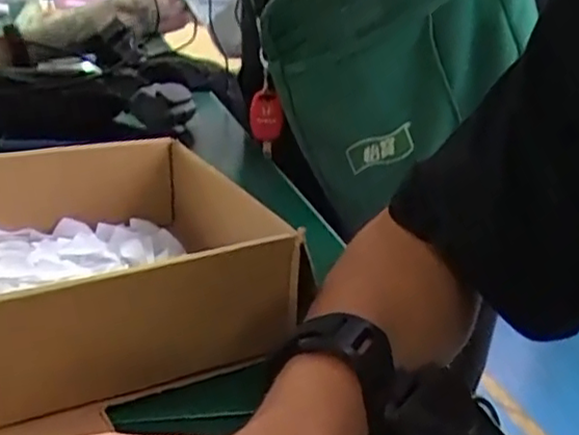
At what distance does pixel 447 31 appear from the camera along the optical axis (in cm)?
60.4

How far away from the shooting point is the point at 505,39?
1.991ft

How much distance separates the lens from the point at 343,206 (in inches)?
24.61

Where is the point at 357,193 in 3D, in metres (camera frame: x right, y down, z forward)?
(0.063, -0.023, 0.627)

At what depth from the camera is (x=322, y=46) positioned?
2.077ft

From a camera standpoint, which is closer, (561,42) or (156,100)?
(561,42)

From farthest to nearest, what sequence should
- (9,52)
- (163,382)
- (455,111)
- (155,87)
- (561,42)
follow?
(9,52) → (155,87) → (455,111) → (163,382) → (561,42)

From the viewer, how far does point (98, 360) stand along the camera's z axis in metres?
0.318

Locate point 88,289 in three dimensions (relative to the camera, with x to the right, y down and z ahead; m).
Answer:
(-0.091, 0.033, 0.300)

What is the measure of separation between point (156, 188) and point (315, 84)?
0.640ft

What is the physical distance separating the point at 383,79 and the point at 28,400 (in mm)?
440

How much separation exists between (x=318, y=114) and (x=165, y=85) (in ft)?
0.702

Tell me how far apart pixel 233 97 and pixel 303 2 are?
40.4cm

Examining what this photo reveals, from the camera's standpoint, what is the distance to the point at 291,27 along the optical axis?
0.635 meters

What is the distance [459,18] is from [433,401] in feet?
1.373

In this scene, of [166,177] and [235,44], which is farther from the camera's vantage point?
[235,44]

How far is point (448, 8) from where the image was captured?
0.601 meters

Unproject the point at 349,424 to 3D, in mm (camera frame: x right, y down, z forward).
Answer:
(24, 81, 263)

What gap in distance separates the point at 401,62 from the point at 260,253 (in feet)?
1.133

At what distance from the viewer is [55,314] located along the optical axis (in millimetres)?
296

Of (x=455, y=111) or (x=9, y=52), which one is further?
(x=9, y=52)

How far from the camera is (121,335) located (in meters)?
0.317

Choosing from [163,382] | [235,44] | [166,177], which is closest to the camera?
[163,382]
